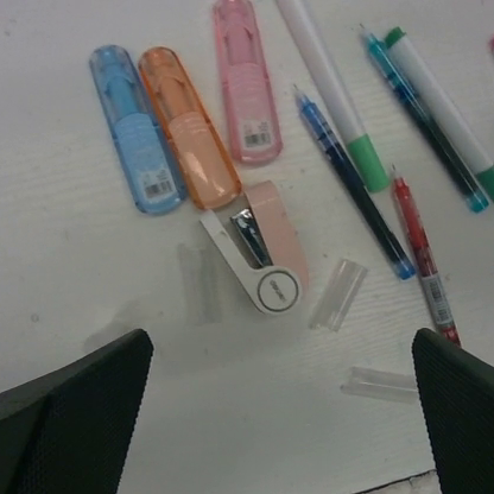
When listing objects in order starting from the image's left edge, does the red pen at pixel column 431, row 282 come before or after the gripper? After
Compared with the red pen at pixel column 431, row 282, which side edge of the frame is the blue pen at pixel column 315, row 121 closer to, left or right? Left
